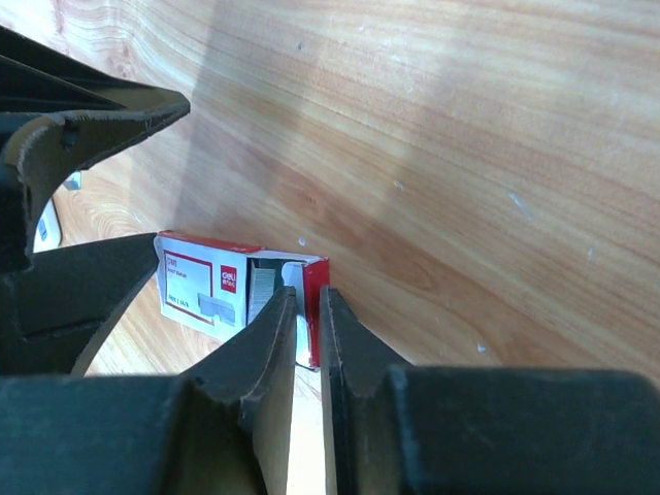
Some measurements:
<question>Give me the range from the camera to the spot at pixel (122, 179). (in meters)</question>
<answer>It's roughly 0.243 m from the lens.</answer>
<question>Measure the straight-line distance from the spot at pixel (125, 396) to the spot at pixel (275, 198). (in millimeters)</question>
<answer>134 mm</answer>
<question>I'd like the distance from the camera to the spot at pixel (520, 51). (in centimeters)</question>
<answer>The spot at pixel (520, 51) sits about 10.1 cm away.</answer>
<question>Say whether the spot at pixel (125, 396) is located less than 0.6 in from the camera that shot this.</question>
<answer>nope</answer>
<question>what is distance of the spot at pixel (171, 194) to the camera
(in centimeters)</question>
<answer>Looks like 21.0 cm.</answer>
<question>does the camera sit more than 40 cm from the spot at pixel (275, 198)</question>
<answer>nope</answer>
